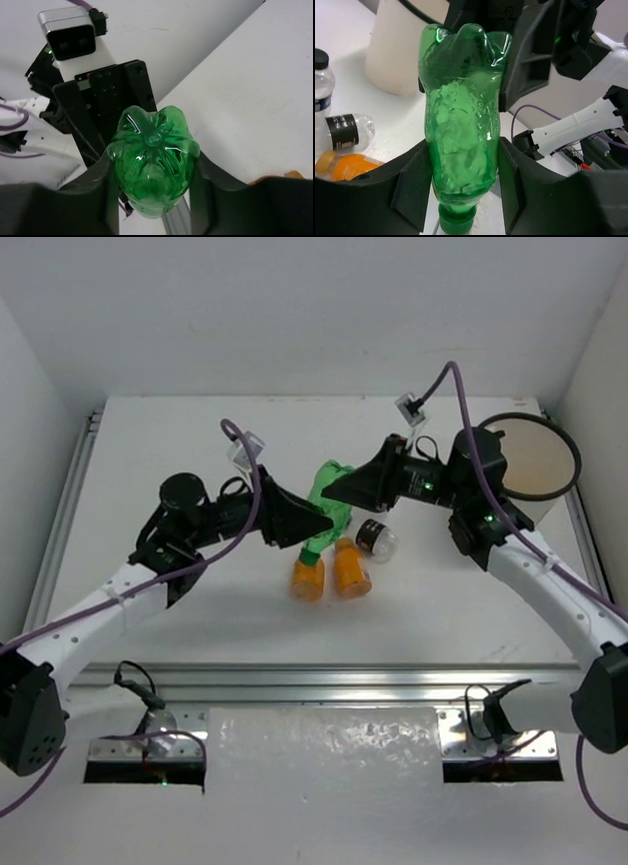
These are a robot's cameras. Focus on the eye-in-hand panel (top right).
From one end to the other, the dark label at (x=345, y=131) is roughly 0.060 meters.
